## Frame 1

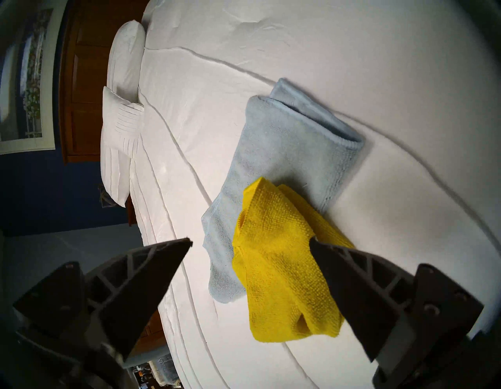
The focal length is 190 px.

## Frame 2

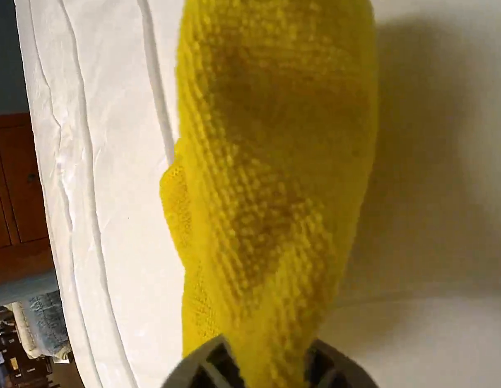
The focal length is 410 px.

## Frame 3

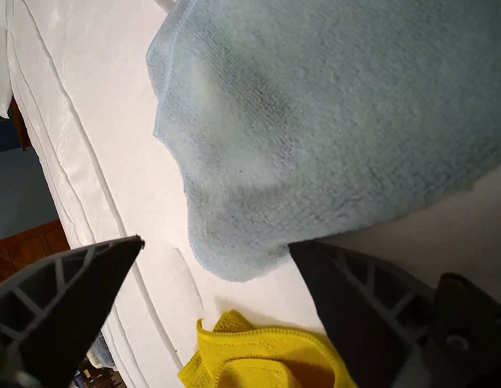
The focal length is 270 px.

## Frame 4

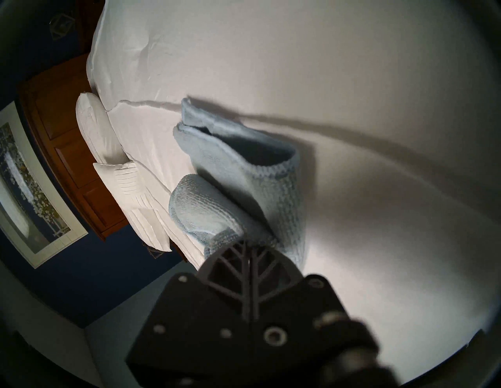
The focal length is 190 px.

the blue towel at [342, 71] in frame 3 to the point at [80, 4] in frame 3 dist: 319 mm
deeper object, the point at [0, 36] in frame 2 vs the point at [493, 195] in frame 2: the point at [0, 36] in frame 2
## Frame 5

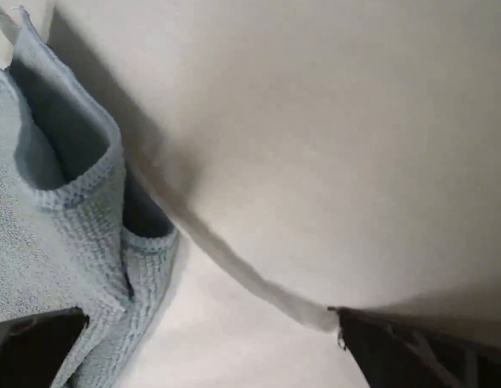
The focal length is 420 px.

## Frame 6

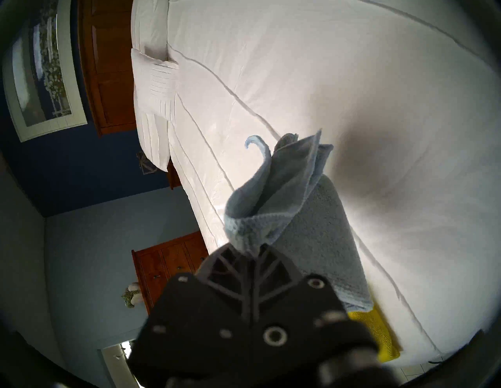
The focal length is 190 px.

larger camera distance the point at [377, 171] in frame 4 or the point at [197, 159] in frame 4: the point at [197, 159] in frame 4
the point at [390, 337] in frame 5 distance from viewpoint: 84 mm
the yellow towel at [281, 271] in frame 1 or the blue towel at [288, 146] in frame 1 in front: the yellow towel
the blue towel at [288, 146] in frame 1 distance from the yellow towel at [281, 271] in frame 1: 113 mm
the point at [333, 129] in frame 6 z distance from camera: 218 mm
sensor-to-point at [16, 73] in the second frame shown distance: 2118 mm
